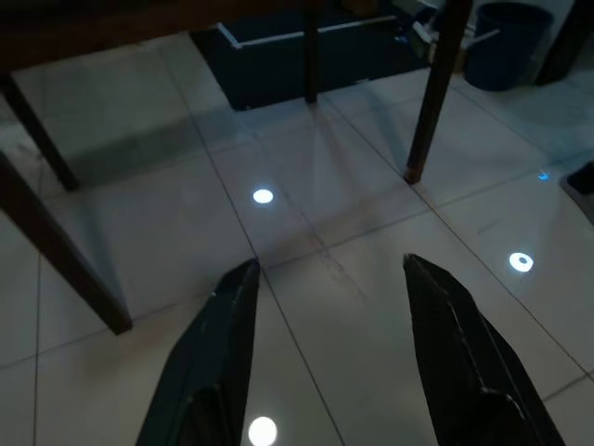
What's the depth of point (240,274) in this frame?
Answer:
10cm
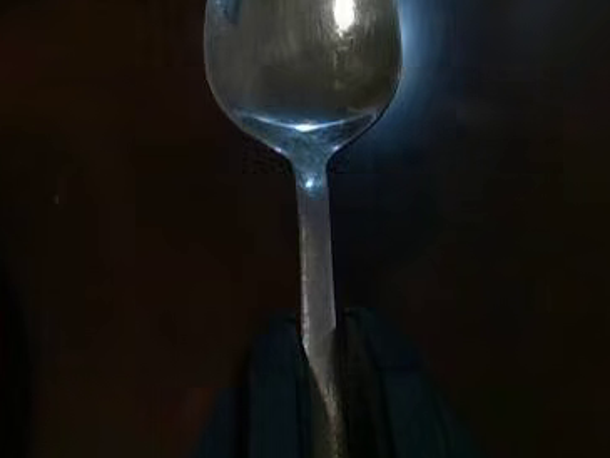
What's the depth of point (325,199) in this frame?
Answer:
13cm
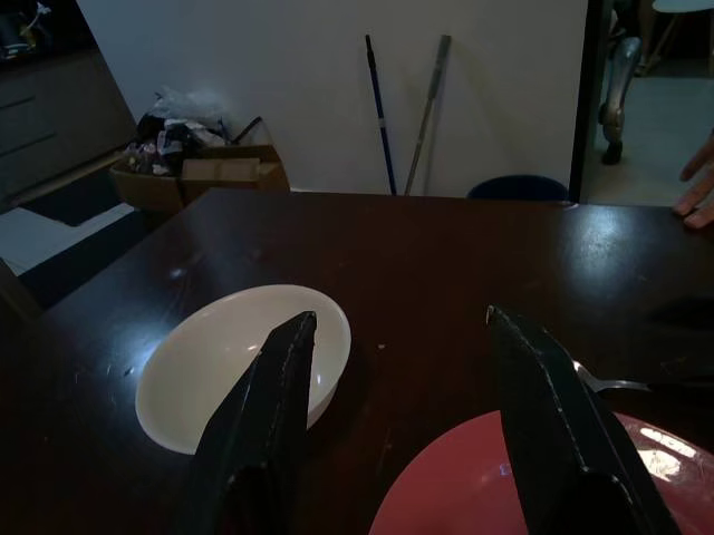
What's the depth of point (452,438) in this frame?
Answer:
27cm
